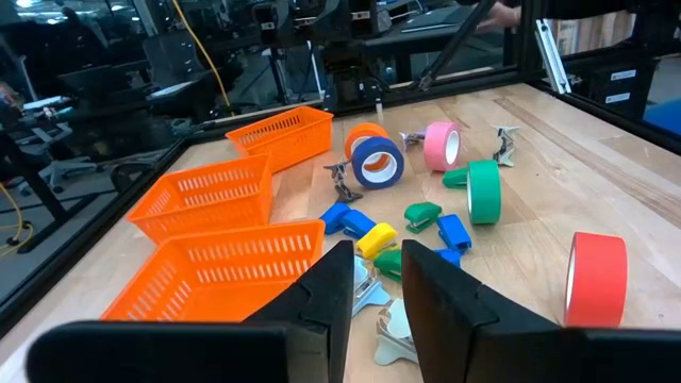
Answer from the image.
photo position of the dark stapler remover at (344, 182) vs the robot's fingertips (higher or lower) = higher
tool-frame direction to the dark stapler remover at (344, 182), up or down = down
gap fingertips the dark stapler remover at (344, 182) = 37 cm
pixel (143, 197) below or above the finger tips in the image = above
